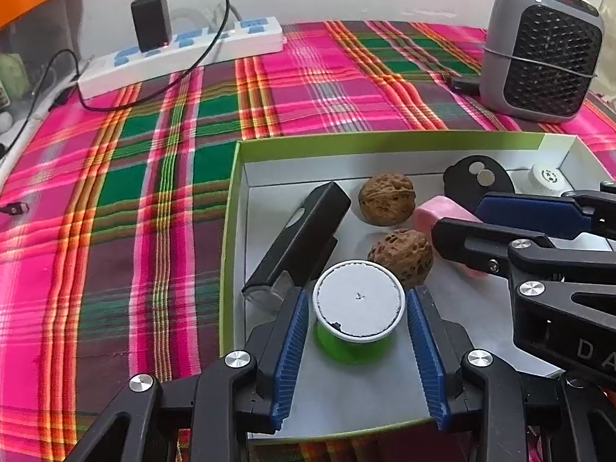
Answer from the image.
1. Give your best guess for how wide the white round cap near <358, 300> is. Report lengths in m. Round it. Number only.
0.03
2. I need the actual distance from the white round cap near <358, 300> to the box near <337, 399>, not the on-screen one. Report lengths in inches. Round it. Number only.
2
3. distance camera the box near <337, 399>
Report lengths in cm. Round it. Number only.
12
